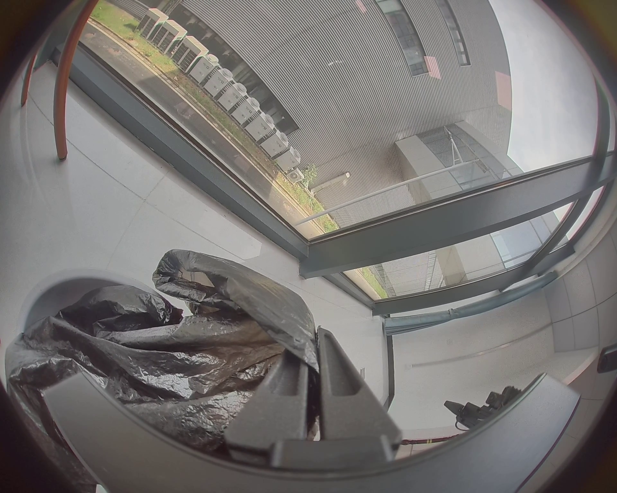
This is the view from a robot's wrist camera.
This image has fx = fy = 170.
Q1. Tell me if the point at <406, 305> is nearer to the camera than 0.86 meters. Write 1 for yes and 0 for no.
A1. 0

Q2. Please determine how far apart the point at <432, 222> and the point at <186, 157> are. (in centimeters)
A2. 83.4 centimeters

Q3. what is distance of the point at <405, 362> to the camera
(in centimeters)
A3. 203.6 centimeters

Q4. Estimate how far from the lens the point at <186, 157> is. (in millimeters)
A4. 356 millimeters

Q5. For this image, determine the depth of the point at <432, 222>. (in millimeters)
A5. 540 millimeters

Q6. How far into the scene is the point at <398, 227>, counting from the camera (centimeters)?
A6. 61.2 centimeters

